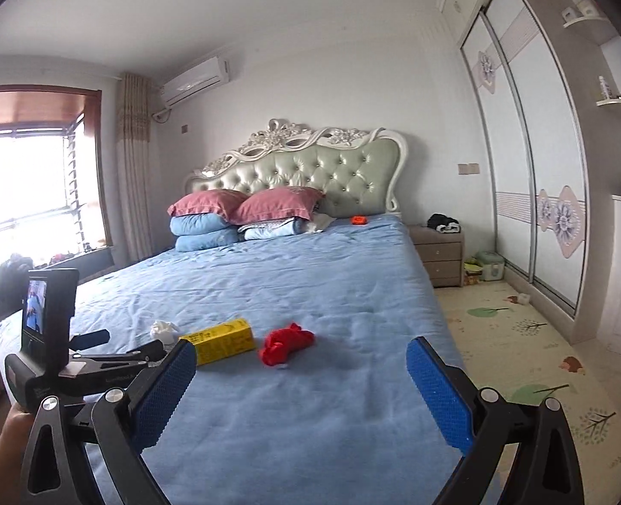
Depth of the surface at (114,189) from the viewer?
6.4 feet
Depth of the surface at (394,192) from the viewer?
6.7 feet
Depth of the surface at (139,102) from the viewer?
6.7 feet
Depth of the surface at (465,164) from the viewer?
6.0 feet
